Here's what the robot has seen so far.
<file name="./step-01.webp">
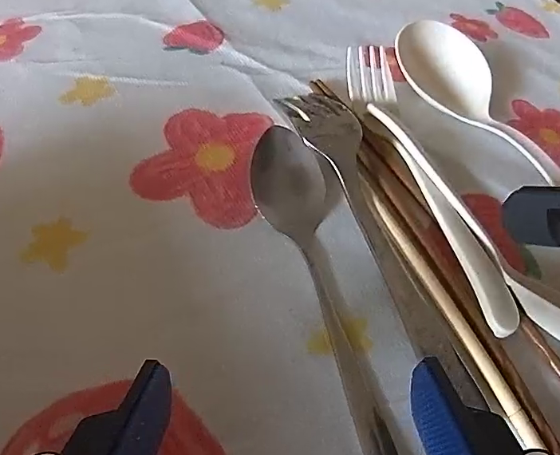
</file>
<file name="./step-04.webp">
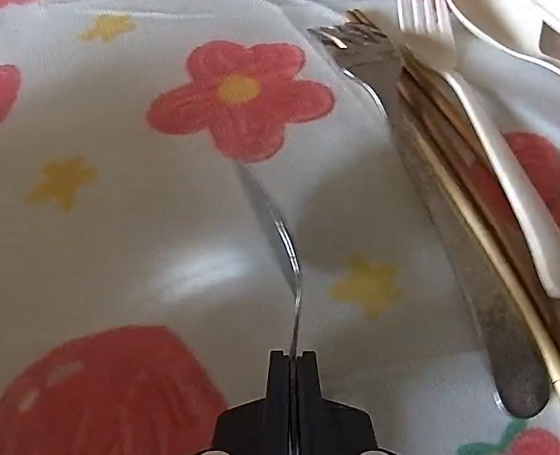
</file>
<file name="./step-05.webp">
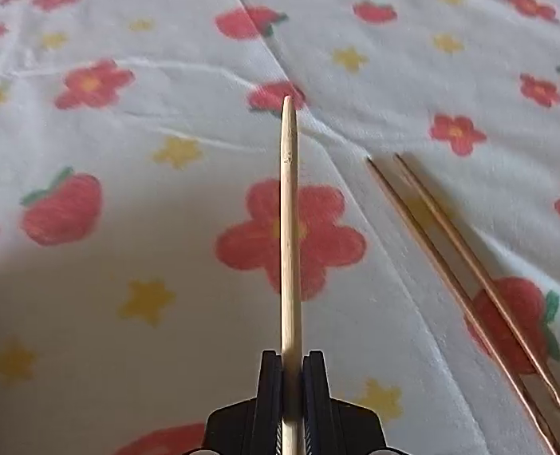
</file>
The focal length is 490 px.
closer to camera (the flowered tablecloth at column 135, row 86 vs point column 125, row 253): point column 125, row 253
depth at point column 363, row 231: 0.239 metres
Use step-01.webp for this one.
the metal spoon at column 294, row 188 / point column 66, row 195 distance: 0.092 metres
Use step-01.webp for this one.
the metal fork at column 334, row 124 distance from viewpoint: 0.208 metres
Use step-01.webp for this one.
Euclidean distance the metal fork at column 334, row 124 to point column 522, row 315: 0.110 metres
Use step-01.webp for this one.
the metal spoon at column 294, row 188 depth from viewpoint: 0.186 metres
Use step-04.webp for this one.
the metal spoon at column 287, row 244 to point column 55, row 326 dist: 0.077 metres
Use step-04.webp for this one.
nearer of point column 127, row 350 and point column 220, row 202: point column 127, row 350
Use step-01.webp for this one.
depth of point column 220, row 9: 0.284 metres
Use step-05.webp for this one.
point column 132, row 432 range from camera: 0.183 metres
